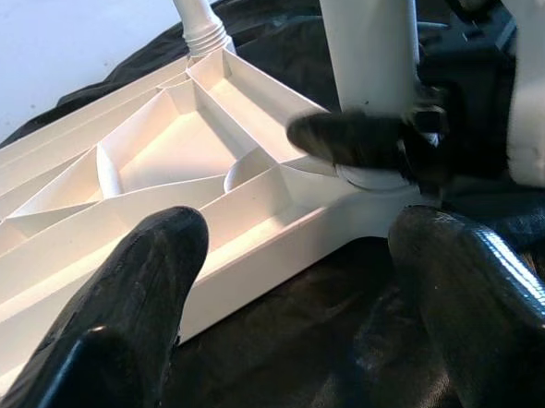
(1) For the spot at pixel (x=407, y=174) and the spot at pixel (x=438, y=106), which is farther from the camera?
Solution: spot at pixel (x=407, y=174)
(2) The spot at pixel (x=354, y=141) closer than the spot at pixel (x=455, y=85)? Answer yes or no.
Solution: no
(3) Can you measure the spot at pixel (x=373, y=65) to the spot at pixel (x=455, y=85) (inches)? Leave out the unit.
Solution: 1.4
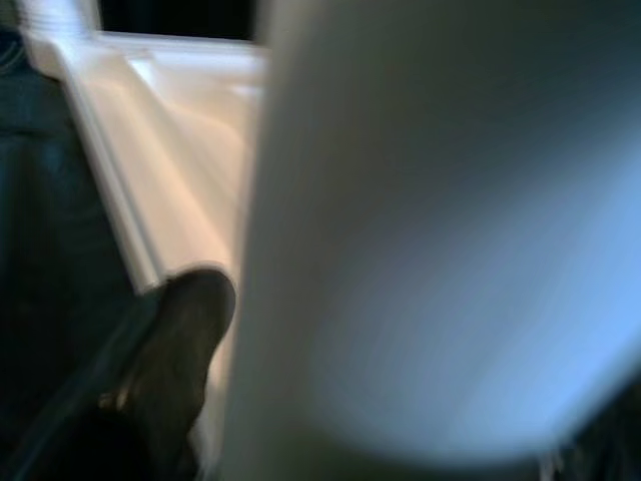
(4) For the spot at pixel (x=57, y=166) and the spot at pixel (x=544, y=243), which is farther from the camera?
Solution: spot at pixel (x=57, y=166)
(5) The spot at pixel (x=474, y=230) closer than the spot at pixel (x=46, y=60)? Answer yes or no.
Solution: yes
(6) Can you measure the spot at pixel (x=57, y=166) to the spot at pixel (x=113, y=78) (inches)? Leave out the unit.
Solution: 4.2
